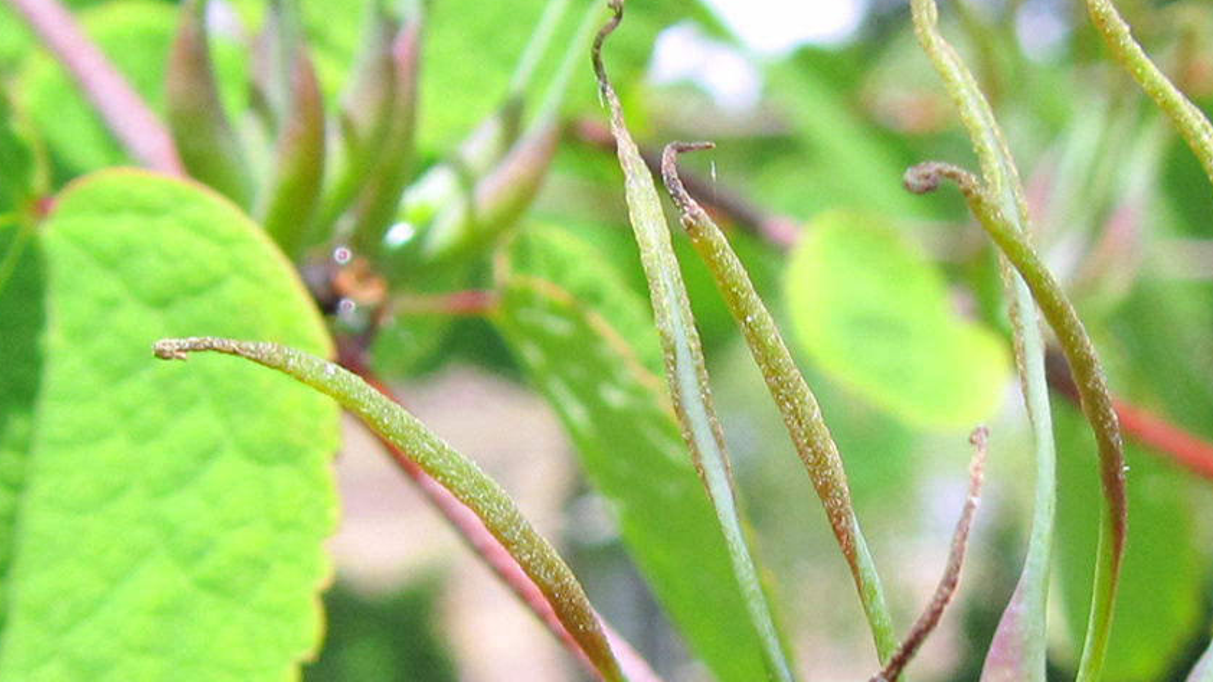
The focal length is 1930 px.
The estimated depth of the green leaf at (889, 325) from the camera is 5 inches.
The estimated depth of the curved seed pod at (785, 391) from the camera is 2 inches.
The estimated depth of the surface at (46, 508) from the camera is 3 inches.
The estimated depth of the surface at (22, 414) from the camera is 3 inches.
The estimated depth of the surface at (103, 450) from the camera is 3 inches.
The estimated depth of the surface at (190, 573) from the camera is 3 inches.
